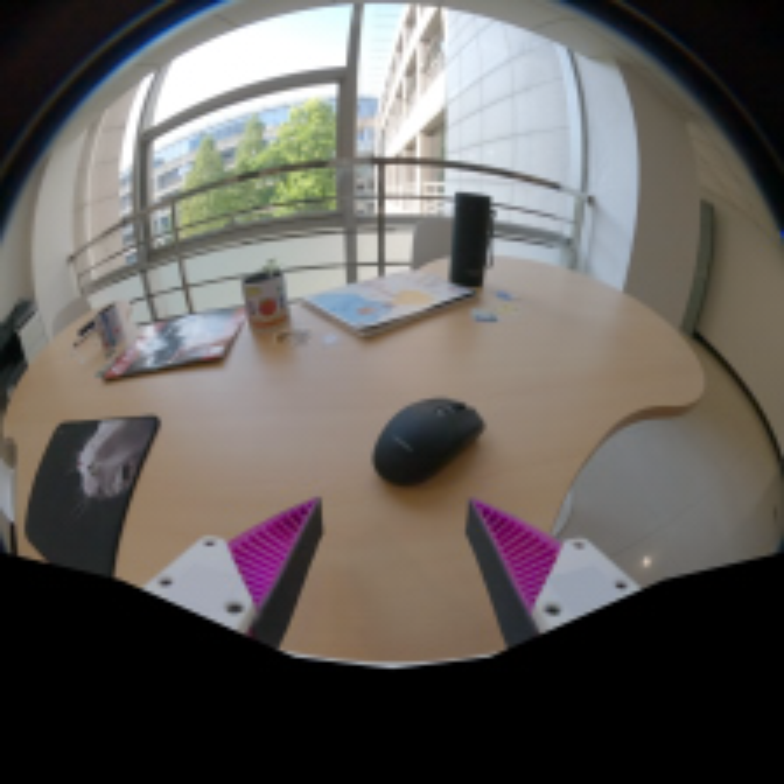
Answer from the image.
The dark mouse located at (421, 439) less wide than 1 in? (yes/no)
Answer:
no
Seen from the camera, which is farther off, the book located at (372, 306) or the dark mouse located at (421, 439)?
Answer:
the book
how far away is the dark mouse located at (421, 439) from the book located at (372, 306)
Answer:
0.321 m
